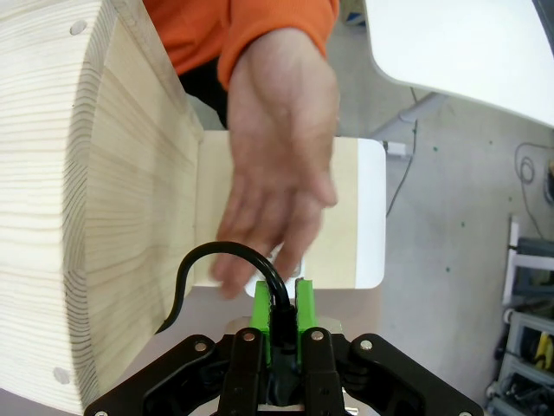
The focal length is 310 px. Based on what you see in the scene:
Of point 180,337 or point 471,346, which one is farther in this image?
point 471,346

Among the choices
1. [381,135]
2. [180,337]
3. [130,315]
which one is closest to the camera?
[130,315]

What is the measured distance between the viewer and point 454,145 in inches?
56.92

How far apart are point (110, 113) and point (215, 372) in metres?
0.121

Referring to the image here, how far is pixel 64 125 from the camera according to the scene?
9.4 cm

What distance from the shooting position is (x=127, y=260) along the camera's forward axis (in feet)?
0.530

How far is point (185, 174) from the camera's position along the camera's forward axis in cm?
31.2

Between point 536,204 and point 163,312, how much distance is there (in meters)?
2.151

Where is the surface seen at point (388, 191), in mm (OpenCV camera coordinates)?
(514, -109, 1394)

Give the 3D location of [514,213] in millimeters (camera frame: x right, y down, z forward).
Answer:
(1395, -11, 1474)

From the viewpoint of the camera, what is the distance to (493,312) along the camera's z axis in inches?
56.49

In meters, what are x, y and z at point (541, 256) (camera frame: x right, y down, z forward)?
(1.425, 0.223, 1.251)

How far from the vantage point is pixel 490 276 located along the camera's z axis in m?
1.438

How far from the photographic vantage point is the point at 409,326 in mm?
1385

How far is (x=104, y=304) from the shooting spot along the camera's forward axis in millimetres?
128

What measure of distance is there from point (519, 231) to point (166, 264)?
1.967 meters

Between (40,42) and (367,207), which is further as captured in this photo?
(367,207)

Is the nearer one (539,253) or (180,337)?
(180,337)

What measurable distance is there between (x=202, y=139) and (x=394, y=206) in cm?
119.7

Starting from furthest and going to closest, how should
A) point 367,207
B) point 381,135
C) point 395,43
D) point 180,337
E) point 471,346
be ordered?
point 471,346 → point 381,135 → point 395,43 → point 180,337 → point 367,207

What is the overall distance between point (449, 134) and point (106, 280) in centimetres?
170.5

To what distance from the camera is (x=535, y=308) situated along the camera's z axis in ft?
4.300

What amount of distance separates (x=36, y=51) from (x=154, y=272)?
0.540 ft
